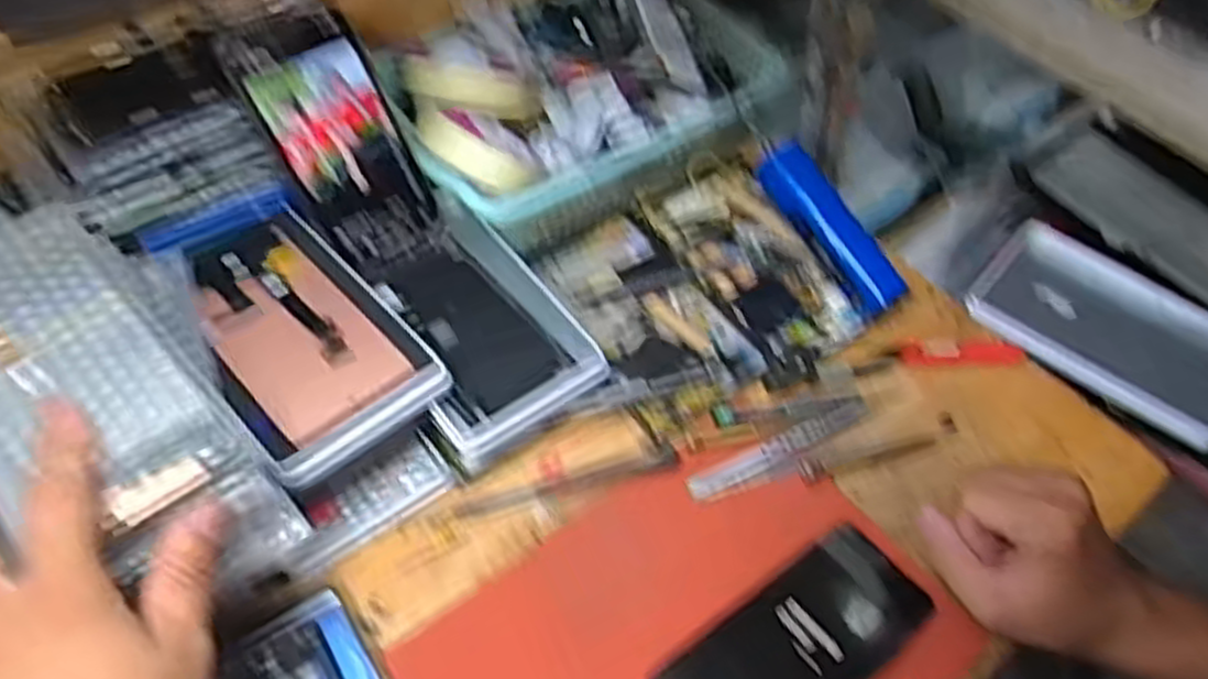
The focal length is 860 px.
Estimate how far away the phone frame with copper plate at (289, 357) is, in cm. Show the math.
Edge pixels: (278, 215), (446, 395)
Physical size ≈ 14.1 cm
Size in the image = √((446 − 278)² + (395 − 215)²) = 246 px
Depth = focal length × physical size ÷ size in the image = 860 × 14.1 ÷ 246 = 49.3 cm
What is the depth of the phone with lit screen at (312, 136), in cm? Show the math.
Edge pixels: (266, 16), (412, 255)
Physical size ≈ 17.4 cm
Size in the image = √((412 − 266)² + (255 − 16)²) = 280 px
Depth = focal length × physical size ÷ size in the image = 860 × 17.4 ÷ 280 = 53.4 cm
